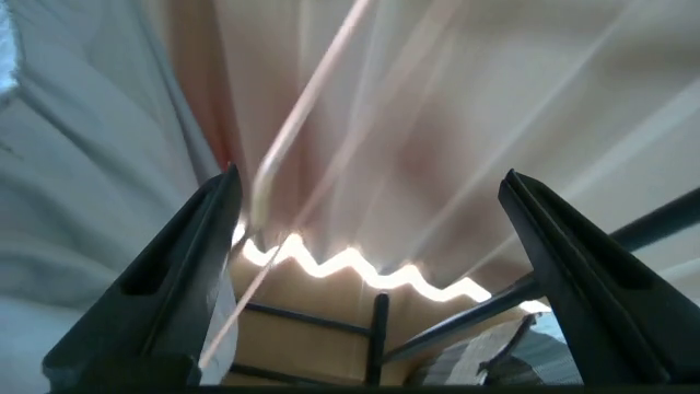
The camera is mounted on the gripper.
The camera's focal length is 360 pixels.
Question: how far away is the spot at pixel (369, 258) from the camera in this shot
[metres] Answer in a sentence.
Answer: The spot at pixel (369, 258) lies at roughly 1.008 m from the camera.

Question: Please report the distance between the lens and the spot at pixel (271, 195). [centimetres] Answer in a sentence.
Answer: From the lens, the spot at pixel (271, 195) is about 73.0 cm away.

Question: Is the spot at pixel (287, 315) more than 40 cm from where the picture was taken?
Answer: Yes

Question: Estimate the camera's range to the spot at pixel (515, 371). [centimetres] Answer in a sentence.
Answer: Seen from the camera, the spot at pixel (515, 371) lies at a depth of 80.9 cm.

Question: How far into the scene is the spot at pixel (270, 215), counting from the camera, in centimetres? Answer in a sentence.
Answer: The estimated depth of the spot at pixel (270, 215) from the camera is 81.9 cm.

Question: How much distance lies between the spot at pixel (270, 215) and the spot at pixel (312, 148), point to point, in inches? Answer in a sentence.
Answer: The vector from the spot at pixel (270, 215) to the spot at pixel (312, 148) has a length of 11.7 in.

